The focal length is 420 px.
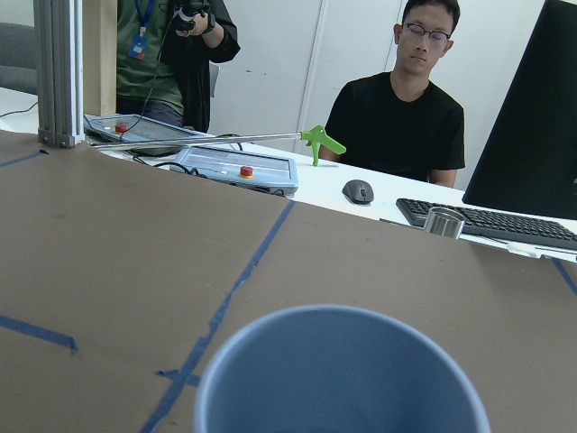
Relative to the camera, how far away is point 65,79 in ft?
2.097

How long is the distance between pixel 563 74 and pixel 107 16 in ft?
4.045

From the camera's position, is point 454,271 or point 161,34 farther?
point 161,34

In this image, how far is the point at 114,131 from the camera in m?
1.084

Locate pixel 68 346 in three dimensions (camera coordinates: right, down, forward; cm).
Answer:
(-16.3, 9.7, 30.8)

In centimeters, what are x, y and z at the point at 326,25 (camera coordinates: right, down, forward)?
(20.7, -105.4, 232.0)

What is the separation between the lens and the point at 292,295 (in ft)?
1.385

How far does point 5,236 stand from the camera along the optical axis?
0.425 m

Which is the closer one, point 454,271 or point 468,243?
point 454,271

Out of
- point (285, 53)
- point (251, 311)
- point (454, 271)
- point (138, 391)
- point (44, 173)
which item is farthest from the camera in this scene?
point (285, 53)

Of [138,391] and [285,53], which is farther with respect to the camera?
[285,53]

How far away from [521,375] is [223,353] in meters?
0.306

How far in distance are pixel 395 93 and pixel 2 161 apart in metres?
1.199

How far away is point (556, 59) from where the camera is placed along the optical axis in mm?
586

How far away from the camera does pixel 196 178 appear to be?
2.227ft

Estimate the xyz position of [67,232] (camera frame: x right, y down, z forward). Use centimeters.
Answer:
(-24.4, 1.9, 45.7)

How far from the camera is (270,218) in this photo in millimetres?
587

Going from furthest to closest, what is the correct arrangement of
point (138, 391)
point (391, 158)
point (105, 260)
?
point (391, 158) → point (105, 260) → point (138, 391)

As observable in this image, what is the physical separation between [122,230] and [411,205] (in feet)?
2.343

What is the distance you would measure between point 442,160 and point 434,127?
11.9 centimetres

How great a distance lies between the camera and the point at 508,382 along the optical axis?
357 millimetres

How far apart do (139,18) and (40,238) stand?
135.3 centimetres

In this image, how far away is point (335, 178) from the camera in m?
1.167
